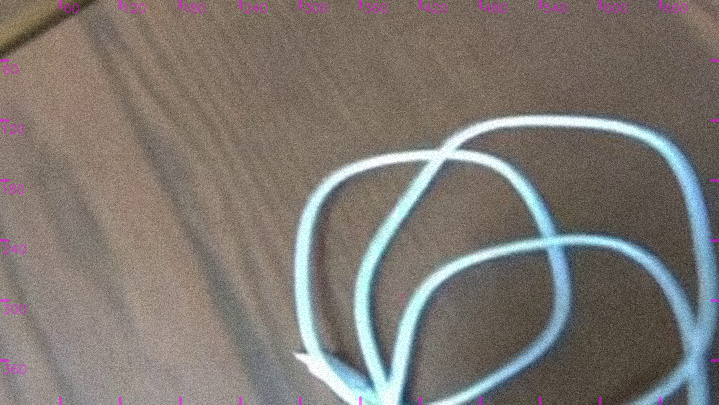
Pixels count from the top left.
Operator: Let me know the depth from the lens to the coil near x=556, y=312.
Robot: 24.9 cm.
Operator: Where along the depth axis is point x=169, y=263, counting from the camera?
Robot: 27.4 cm.
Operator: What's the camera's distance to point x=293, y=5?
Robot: 30.5 cm.
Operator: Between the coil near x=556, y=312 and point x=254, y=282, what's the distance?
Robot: 10.2 cm.
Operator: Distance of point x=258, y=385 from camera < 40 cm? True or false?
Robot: True.
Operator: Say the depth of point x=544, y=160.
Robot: 26.8 cm.
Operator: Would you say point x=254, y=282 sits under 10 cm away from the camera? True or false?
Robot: False.
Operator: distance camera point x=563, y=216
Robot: 26.0 cm.
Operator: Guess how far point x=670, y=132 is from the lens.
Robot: 26.5 cm.
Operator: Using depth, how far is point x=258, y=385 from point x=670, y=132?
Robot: 16.3 cm.
